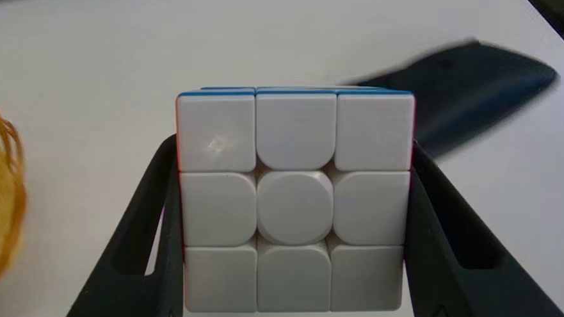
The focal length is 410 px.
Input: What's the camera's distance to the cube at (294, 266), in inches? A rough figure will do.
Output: 4 inches
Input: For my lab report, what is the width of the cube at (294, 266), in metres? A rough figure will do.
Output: 0.02 metres
